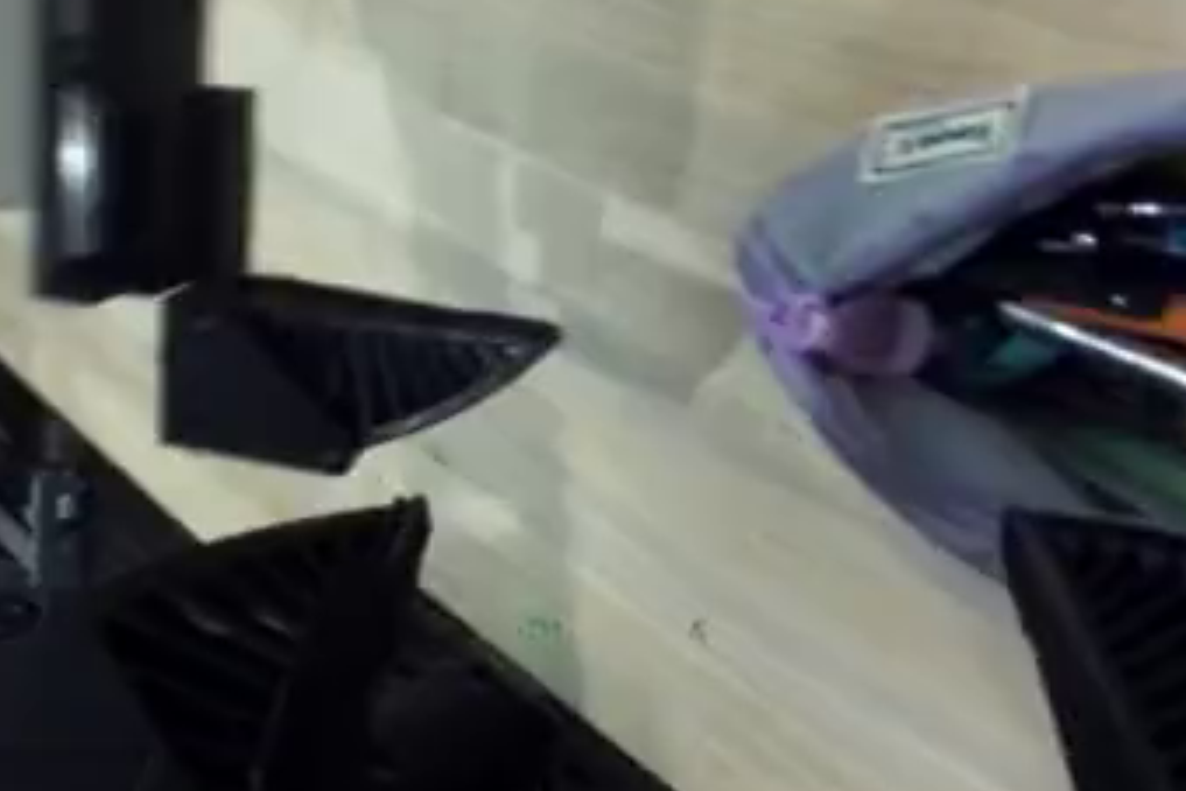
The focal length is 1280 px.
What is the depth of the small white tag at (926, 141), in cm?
30.8
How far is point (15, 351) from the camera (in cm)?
79.3
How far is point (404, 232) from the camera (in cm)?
51.8
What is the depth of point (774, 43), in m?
0.384
